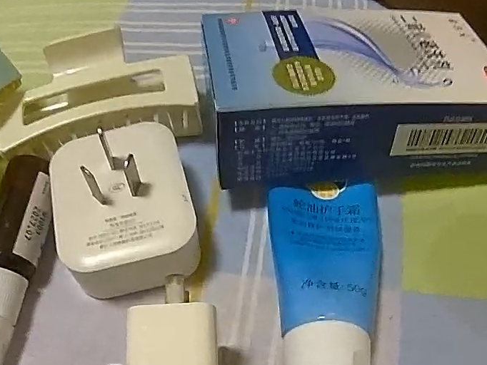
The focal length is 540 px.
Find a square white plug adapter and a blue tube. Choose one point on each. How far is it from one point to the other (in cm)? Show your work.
Square white plug adapter: at (123, 215), depth ≈ 18.1 cm
Blue tube: at (324, 273), depth ≈ 17.1 cm
Difference in the image plane ≈ 6.9 cm
Depth difference = 18.1 − 17.1 = 1.0 cm
Total distance = √(difference in the image plane² + depth difference²) = √(6.9² + 1.0²) = 7.0 cm
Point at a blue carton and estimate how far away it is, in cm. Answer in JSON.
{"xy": [357, 101], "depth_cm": 16.6}
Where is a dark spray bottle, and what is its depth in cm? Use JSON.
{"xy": [3, 273], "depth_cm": 18.6}
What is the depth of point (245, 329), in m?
0.186
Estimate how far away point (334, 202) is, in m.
0.195
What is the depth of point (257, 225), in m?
0.203
